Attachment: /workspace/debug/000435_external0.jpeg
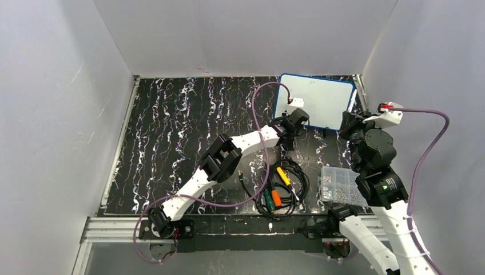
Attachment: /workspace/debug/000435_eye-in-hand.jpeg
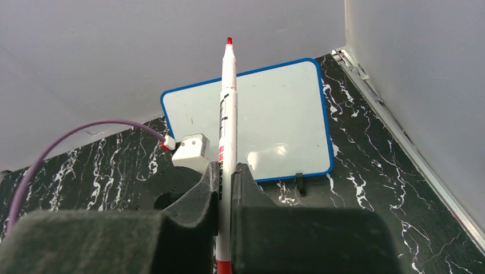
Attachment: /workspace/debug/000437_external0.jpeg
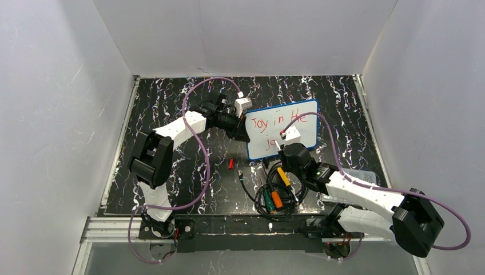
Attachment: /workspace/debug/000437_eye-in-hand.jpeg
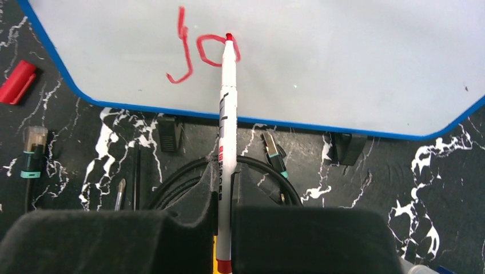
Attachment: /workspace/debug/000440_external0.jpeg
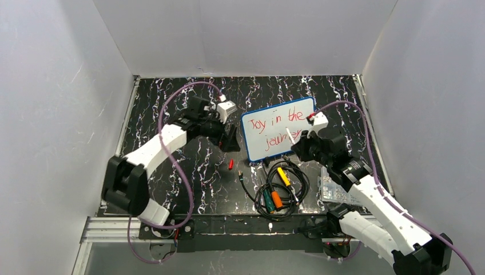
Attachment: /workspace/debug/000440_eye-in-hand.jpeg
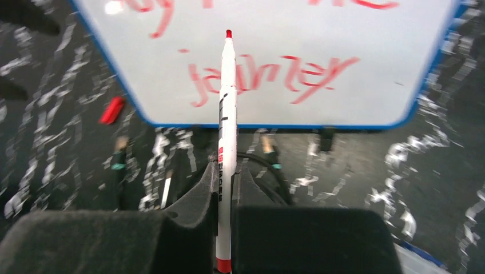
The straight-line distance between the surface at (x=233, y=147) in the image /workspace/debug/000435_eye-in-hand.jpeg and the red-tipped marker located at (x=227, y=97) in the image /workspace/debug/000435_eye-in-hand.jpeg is 3 cm.
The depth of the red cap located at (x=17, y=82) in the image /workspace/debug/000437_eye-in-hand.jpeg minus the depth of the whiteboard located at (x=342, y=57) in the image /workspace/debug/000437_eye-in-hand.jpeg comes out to 6 cm.
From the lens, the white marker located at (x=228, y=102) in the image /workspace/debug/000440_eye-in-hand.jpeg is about 13 cm away.
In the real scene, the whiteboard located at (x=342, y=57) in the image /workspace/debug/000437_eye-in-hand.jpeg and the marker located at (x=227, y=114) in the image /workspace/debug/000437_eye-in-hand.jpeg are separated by 8 cm, point to point.
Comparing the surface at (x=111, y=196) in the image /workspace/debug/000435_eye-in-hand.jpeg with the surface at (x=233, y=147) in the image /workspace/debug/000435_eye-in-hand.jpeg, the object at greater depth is the surface at (x=111, y=196) in the image /workspace/debug/000435_eye-in-hand.jpeg.
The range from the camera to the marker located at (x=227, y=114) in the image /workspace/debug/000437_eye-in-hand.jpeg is 14 cm.
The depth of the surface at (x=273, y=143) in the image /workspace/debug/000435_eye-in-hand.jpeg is 46 cm.
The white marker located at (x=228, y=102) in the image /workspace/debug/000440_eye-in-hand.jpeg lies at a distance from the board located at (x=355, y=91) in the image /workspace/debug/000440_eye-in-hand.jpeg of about 15 cm.
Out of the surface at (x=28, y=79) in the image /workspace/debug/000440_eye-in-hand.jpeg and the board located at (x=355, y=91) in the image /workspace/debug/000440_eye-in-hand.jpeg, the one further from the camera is the surface at (x=28, y=79) in the image /workspace/debug/000440_eye-in-hand.jpeg.
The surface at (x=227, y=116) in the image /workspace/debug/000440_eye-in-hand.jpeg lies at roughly 13 cm from the camera.
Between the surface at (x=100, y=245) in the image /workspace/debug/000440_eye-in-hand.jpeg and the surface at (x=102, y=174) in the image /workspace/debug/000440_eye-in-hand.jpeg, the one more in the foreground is the surface at (x=100, y=245) in the image /workspace/debug/000440_eye-in-hand.jpeg.
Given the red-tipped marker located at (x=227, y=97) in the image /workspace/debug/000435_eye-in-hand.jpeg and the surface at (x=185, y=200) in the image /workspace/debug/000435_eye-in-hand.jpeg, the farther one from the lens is the red-tipped marker located at (x=227, y=97) in the image /workspace/debug/000435_eye-in-hand.jpeg.
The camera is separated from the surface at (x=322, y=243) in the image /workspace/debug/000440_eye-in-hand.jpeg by 3 cm.
